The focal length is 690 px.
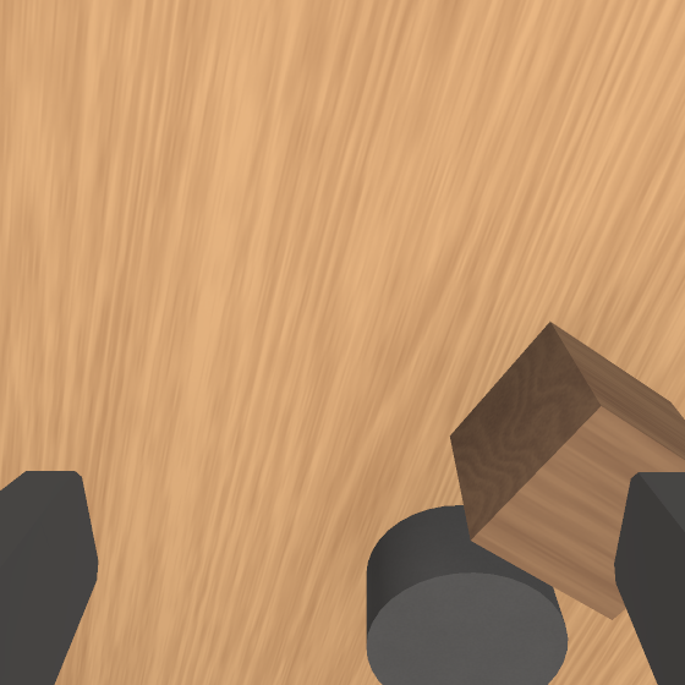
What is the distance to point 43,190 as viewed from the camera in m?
0.169

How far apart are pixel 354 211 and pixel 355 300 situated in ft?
0.077

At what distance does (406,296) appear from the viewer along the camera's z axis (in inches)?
7.04

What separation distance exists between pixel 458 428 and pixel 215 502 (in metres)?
0.076

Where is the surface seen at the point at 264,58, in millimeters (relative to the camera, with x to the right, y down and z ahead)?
(-17, -64, 155)

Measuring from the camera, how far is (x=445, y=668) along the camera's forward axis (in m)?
0.197

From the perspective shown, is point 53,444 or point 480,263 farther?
point 53,444

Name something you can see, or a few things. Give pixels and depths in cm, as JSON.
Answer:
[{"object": "cap", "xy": [456, 609], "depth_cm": 18.7}, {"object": "block", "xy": [562, 464], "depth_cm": 14.8}]

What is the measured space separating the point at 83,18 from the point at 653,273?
14.8 centimetres

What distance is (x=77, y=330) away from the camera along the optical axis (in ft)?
0.609

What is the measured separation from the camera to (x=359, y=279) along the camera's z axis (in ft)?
0.581

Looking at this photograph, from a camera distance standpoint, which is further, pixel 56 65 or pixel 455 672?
pixel 455 672

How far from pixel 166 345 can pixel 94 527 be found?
0.230 feet

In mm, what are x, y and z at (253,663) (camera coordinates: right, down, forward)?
(-31, 111, 239)

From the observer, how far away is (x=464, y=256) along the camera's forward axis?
0.569 feet

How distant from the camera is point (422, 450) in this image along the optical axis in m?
0.199

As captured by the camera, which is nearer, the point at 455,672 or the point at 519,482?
the point at 519,482

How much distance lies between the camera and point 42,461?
0.205m
